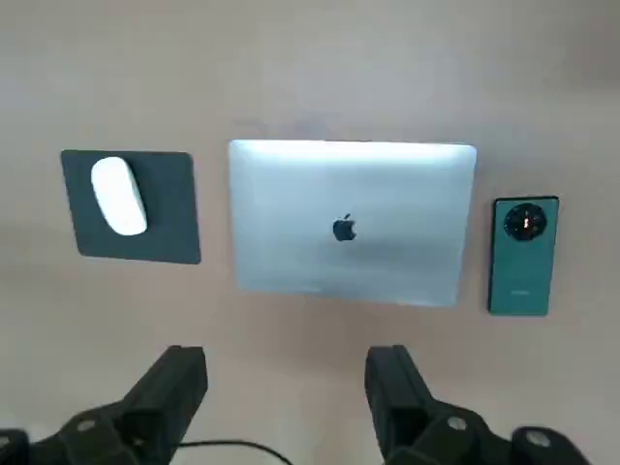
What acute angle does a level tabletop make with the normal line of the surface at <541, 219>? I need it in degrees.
86

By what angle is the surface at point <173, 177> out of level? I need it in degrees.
0

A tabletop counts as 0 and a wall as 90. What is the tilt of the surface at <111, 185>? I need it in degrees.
5

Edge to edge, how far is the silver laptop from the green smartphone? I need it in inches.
1.1

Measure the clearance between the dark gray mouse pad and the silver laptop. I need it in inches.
2.2

